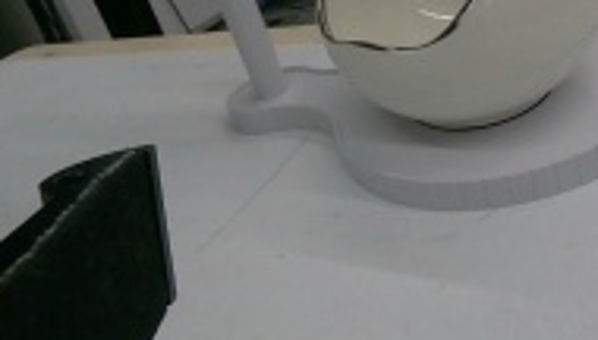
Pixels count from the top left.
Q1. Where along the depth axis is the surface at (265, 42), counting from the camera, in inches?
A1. 15.9 inches

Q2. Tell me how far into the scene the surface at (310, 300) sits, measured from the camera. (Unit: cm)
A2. 27.0 centimeters

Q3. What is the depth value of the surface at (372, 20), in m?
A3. 0.334 meters

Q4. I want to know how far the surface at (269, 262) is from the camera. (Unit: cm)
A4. 30.1 centimeters

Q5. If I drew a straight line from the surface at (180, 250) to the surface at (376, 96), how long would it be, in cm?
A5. 11.6 centimeters

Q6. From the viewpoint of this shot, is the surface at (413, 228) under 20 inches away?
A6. yes

